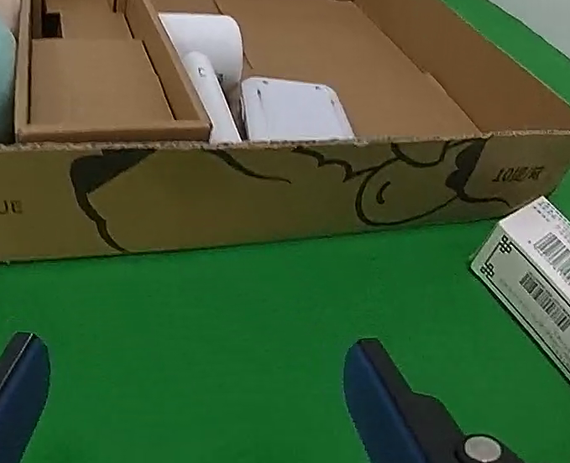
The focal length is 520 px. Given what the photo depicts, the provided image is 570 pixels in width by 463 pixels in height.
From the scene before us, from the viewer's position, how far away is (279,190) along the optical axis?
0.23m

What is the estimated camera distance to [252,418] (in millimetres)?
189

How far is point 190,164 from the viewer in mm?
197

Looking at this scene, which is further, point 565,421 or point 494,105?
point 494,105

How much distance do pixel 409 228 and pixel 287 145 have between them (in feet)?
0.36

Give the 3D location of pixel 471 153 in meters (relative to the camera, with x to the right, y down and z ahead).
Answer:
(0.095, -0.038, 0.247)

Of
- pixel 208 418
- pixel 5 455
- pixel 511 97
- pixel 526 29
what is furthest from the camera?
pixel 526 29

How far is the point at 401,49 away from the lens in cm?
47.1

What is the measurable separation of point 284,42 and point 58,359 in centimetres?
33.6

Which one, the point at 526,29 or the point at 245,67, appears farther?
the point at 526,29

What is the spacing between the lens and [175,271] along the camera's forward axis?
229 mm

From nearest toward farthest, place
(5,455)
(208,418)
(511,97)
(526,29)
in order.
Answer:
1. (5,455)
2. (208,418)
3. (511,97)
4. (526,29)

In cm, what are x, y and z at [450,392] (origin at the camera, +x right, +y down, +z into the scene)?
(7.6, 7.2, 21.6)

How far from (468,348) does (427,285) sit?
0.04m

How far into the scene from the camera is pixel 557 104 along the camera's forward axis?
312mm

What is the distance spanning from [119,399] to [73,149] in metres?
0.10

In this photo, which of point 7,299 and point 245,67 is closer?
point 7,299

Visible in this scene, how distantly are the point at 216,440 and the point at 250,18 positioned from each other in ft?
1.27

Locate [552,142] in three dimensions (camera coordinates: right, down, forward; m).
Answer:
(0.157, -0.048, 0.267)

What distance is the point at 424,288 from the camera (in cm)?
25.5

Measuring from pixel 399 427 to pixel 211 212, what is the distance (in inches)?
5.96

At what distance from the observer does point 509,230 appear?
0.819ft

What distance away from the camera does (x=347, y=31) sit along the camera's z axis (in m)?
0.47
